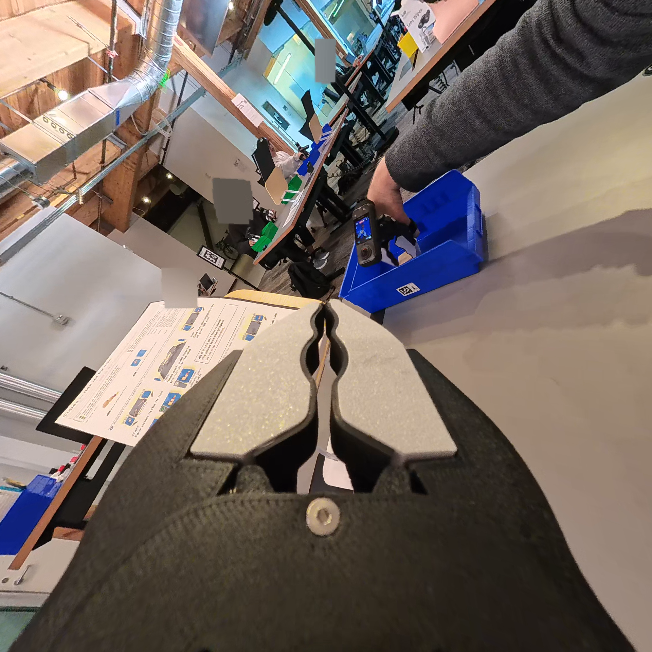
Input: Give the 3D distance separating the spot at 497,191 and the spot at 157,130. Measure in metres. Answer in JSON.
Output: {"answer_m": 5.9}
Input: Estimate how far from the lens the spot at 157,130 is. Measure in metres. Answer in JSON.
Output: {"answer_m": 4.6}
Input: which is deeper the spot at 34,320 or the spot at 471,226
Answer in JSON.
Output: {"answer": "spot at 34,320"}
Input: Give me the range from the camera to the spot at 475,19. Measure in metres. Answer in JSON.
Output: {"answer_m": 1.2}
